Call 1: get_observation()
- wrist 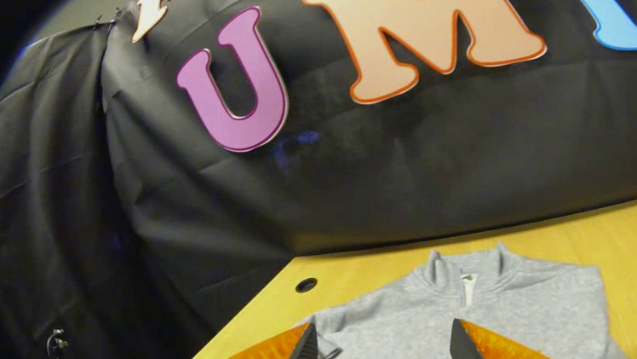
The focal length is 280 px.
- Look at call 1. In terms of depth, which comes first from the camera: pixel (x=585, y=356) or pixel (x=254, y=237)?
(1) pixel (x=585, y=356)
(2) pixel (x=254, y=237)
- 1
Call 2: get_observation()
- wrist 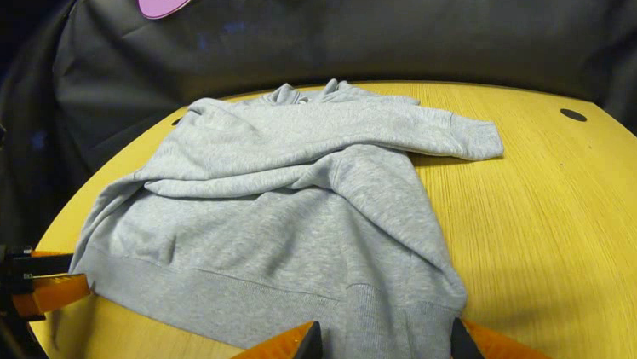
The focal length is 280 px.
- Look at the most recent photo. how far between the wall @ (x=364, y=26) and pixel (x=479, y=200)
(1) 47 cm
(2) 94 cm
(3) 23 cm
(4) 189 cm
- 1
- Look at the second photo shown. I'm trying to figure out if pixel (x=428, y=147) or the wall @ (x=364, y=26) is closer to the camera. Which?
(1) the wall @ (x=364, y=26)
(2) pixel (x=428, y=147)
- 2
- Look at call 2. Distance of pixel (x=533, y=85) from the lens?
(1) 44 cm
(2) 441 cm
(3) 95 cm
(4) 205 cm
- 1
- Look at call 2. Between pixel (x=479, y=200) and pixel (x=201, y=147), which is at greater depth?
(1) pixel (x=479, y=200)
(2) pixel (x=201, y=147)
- 2
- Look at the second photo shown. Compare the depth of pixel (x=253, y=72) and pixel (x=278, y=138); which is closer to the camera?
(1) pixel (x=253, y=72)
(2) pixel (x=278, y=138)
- 2
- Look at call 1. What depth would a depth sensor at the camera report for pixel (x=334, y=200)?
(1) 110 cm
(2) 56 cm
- 2
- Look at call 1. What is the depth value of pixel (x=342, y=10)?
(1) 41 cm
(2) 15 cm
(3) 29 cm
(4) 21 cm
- 1
